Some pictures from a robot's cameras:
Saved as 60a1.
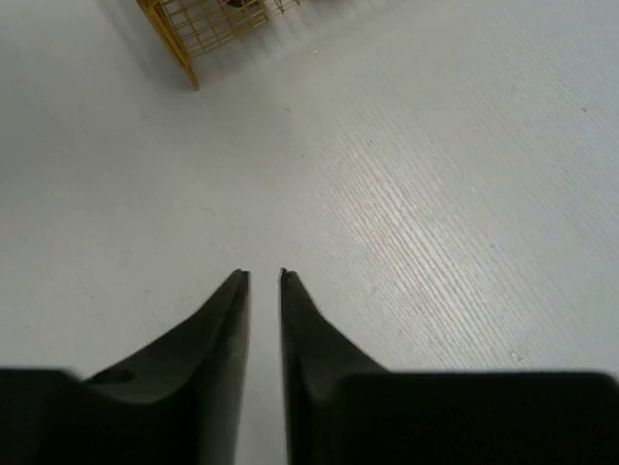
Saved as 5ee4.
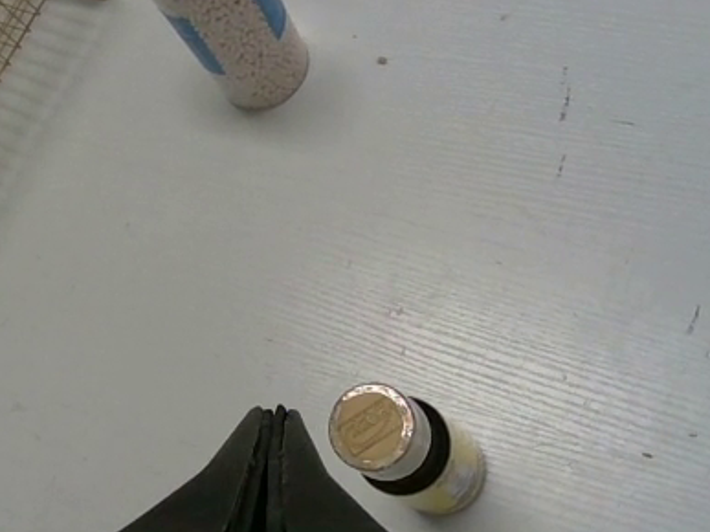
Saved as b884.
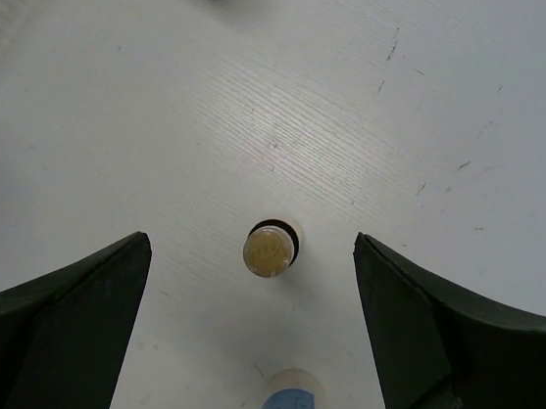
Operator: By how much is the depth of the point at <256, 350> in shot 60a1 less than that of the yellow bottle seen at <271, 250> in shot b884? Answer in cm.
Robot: 10.0
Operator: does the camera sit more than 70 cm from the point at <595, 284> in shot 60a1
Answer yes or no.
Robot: No
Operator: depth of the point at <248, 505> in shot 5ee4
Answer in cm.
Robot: 9.1
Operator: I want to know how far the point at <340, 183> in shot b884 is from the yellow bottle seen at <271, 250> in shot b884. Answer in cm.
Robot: 17.0
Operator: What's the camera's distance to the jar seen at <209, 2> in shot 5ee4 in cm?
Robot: 37.5
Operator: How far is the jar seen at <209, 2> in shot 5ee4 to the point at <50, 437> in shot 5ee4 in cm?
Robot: 26.6
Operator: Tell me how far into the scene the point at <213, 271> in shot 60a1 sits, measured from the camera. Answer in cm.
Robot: 39.4
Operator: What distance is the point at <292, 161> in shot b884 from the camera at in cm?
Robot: 36.9
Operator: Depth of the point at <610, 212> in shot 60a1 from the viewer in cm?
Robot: 37.3
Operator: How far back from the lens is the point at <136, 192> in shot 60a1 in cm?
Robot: 41.3
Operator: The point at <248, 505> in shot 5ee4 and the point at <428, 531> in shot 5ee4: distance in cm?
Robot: 27.8
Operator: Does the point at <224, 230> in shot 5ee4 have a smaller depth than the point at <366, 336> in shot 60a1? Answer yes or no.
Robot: No
